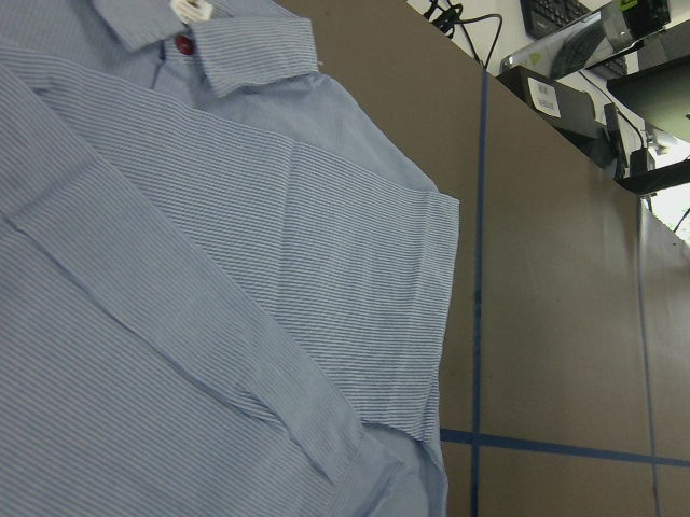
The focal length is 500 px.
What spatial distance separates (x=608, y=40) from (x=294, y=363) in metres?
0.675

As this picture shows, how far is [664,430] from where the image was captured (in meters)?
0.717

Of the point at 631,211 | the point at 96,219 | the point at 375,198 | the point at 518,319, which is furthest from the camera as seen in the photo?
the point at 631,211

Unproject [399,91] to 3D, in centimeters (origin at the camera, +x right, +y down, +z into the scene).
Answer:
(4.9, -15.6, 45.7)

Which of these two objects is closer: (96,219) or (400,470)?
(96,219)

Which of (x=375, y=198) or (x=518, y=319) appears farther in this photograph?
(x=518, y=319)

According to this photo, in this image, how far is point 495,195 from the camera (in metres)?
0.533

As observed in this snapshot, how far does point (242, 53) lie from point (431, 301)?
9.44 inches

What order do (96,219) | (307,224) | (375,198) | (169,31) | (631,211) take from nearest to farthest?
(96,219)
(169,31)
(307,224)
(375,198)
(631,211)

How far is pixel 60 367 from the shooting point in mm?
240

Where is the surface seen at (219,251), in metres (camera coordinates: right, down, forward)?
(-0.077, -0.006, 0.306)

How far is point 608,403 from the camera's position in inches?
24.23

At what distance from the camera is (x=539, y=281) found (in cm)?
55.9

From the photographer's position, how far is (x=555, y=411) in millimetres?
532

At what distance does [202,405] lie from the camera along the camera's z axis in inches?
11.08

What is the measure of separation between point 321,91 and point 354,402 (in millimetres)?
234

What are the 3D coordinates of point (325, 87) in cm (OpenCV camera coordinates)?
(-1.6, -13.5, 38.9)

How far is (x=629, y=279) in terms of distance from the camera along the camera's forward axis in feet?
2.397

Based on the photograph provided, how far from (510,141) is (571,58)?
281 millimetres

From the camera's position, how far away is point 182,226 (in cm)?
29.4

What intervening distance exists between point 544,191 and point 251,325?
1.446 ft

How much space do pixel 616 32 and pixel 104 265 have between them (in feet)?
2.430
